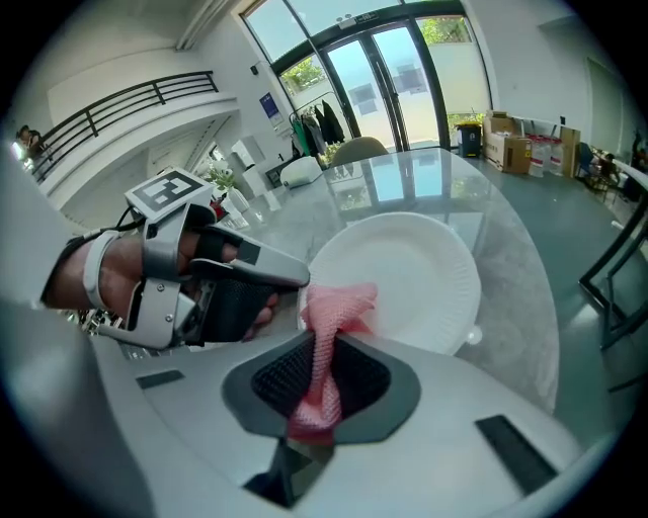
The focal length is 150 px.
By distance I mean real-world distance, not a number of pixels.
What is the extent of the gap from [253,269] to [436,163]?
42.3 cm

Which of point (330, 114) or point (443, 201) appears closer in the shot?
point (443, 201)

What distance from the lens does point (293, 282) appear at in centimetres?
14.4

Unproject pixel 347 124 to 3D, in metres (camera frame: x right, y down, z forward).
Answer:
(0.425, -2.425, 2.316)

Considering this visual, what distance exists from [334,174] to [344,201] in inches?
9.49

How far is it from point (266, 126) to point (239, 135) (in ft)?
2.807

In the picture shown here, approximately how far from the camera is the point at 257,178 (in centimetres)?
308.5

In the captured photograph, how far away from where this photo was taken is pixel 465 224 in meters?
0.141

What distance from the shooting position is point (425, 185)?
22.9cm

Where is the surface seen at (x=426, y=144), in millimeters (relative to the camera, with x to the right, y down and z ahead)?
(1905, -2069, 2152)

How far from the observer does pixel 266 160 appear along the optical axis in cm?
311.4

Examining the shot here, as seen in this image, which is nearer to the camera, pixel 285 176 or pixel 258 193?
pixel 285 176

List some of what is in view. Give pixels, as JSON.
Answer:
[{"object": "cloth", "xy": [329, 340]}]

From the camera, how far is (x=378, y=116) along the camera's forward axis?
6.932ft

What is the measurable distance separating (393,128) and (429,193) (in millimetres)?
3151

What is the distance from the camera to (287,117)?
2.293 meters

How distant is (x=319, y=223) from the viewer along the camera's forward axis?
0.886 feet
